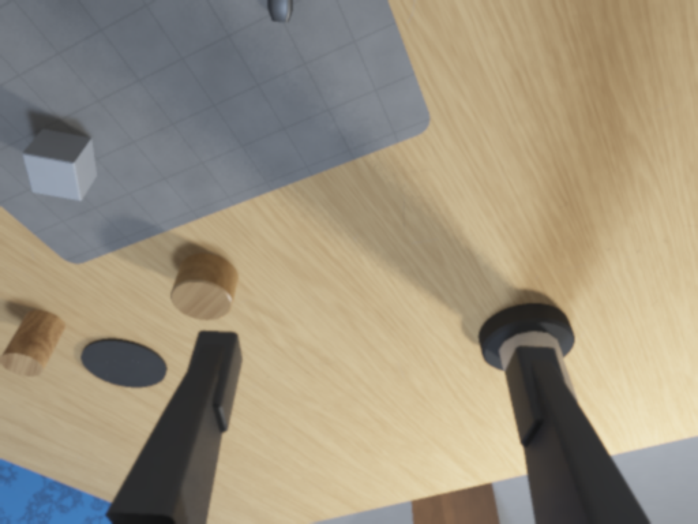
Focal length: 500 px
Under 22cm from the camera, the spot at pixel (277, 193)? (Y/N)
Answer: N
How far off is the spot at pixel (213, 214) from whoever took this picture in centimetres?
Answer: 40.7cm
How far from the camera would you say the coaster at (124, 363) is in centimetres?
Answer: 54.7cm
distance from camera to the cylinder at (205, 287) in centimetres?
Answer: 41.6cm
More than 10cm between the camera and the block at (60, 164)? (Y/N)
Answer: Y
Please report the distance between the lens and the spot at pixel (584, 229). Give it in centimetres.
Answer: 41.5cm
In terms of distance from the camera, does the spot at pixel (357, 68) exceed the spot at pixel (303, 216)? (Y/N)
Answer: N
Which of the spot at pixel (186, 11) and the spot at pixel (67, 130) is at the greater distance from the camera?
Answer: the spot at pixel (67, 130)
